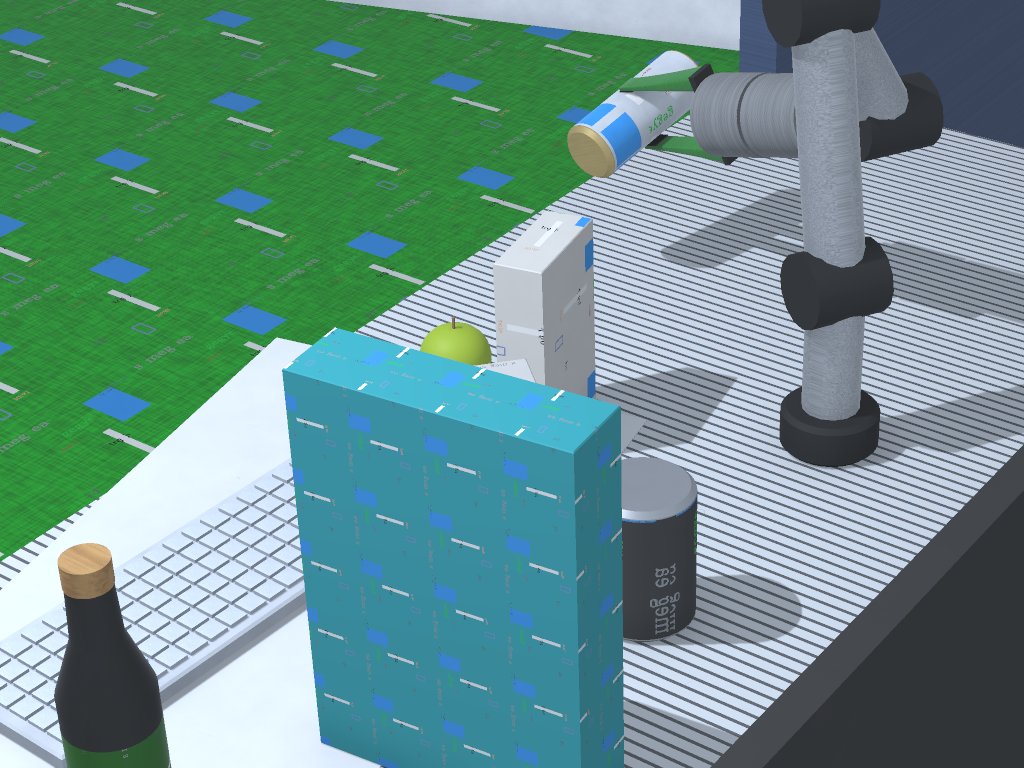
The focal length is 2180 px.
### Which one is less deep in the scene, the can @ <657, 548> or the spot at pixel <12, 491>?
A: the spot at pixel <12, 491>
B: the can @ <657, 548>
B

### What distance is the box @ <457, 560> from the camera at?
A: 2.5 ft
B: 4.2 ft
C: 1.5 ft
B

### How much is the distance from the bottle @ <104, 674> to the box @ <457, 560>?
A: 0.7 ft
B: 1.5 ft
A

### How far is the can @ <657, 548> located from the spot at pixel <864, 537>?
A: 0.5 ft
B: 0.7 ft
B

